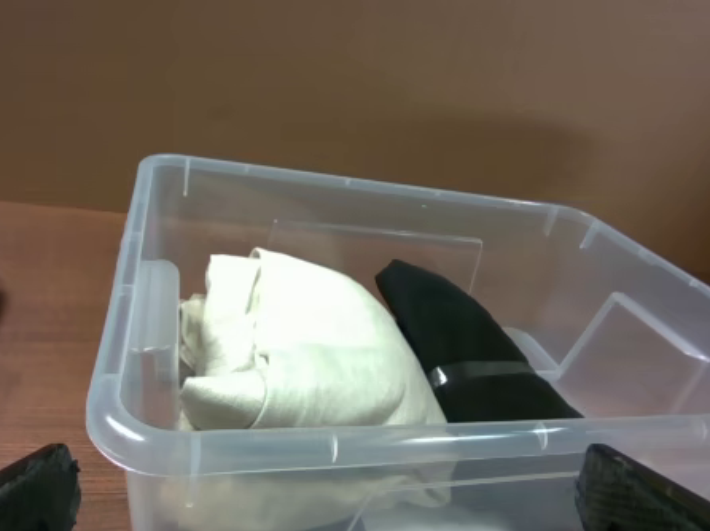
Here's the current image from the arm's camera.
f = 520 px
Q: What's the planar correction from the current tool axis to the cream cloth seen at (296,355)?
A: 0.7 inches left, 3.1 inches down
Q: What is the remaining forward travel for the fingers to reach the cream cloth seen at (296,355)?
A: About 6.2 inches
